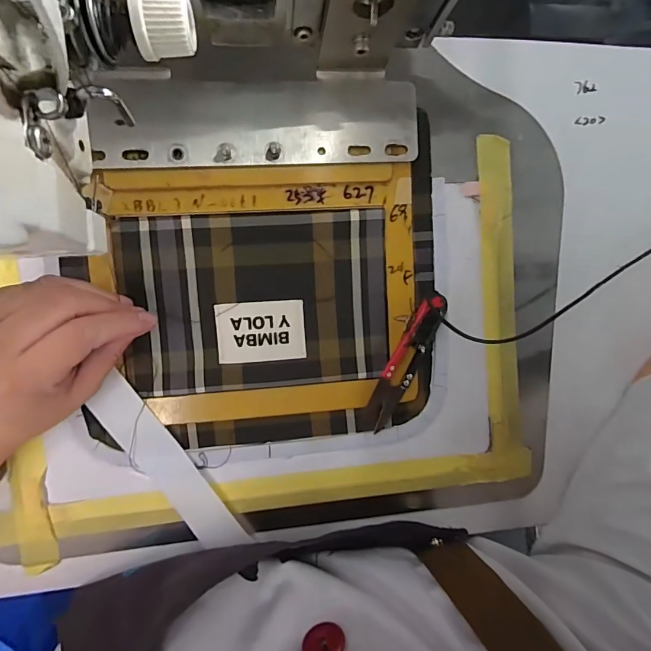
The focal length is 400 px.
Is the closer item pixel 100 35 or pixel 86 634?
pixel 100 35

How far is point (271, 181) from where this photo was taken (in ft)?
0.869

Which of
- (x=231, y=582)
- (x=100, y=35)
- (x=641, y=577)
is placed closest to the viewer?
(x=100, y=35)

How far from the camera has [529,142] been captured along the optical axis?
0.291 metres

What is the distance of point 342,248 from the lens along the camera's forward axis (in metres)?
0.280

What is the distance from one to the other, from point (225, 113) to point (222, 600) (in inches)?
11.85

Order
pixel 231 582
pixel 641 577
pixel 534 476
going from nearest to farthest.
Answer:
pixel 641 577 < pixel 231 582 < pixel 534 476

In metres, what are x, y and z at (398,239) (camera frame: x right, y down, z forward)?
(0.051, -0.061, 0.283)

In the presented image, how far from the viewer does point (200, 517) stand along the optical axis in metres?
0.281

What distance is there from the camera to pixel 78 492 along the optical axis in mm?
273

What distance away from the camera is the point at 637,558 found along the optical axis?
0.221m

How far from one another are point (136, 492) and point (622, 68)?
461 millimetres

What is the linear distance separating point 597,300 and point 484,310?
0.079 meters

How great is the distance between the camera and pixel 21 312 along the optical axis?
20.3 centimetres

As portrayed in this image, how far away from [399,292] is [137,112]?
0.662 feet

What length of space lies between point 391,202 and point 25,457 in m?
0.301

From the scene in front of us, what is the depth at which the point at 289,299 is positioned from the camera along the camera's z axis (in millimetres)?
282

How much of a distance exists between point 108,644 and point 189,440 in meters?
0.115

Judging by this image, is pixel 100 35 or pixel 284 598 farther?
pixel 284 598

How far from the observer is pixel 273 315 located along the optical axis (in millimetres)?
280

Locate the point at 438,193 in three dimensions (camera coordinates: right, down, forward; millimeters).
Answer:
(81, -94, 286)

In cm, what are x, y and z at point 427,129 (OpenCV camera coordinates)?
(7.2, -13.8, 28.4)

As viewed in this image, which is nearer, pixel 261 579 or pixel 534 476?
pixel 261 579
